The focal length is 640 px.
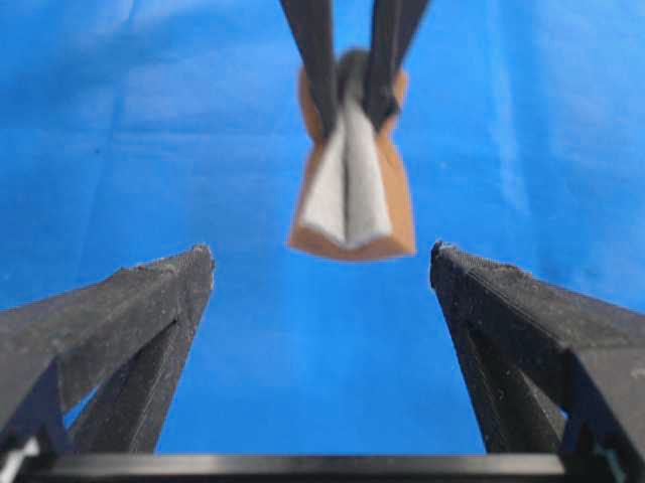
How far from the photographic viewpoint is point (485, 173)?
404 millimetres

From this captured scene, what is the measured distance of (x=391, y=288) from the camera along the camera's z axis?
1.223 feet

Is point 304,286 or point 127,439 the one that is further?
point 304,286

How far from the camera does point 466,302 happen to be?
13.6 cm

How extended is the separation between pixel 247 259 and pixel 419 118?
150 millimetres

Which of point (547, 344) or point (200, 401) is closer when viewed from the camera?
point (547, 344)

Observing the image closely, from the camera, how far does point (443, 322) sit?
36.1cm

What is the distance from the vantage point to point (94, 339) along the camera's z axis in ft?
0.333

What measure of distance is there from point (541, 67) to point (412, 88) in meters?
0.091

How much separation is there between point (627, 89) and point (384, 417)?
27.7 centimetres

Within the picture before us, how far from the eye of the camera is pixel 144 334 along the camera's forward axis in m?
0.122

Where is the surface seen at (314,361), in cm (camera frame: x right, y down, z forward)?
(0.2, 6.9, 35.6)

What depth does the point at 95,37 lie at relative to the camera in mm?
480

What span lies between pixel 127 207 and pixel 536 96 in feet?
0.919

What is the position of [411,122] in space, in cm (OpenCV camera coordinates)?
(6.7, -7.7, 42.7)

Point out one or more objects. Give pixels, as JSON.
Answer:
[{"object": "sponge", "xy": [349, 192]}]

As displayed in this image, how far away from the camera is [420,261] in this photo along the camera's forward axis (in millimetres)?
379

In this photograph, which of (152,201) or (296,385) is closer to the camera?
(296,385)
